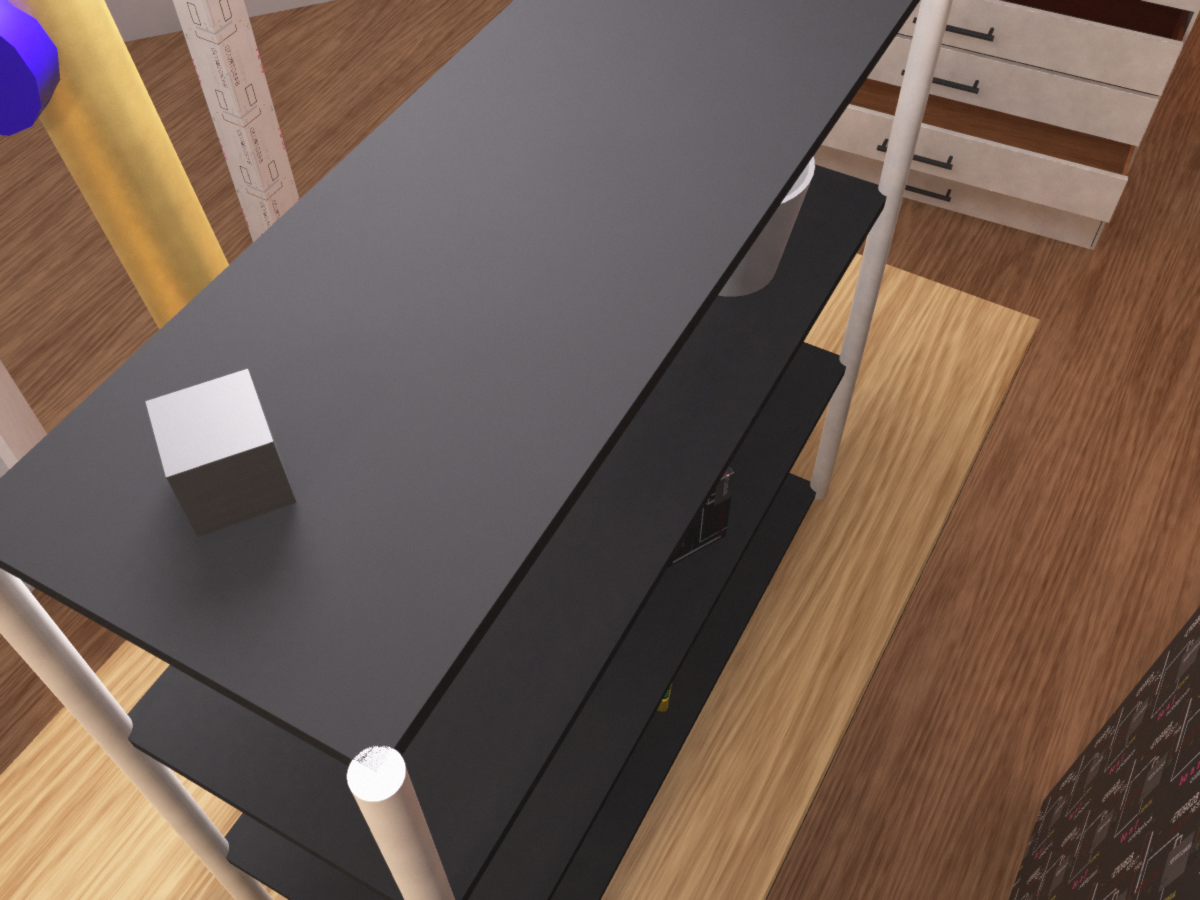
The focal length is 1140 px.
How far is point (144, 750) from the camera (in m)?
0.51
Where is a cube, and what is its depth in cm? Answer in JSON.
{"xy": [219, 453], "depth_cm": 35.7}
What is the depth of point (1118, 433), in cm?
220.7
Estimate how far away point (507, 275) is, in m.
0.45
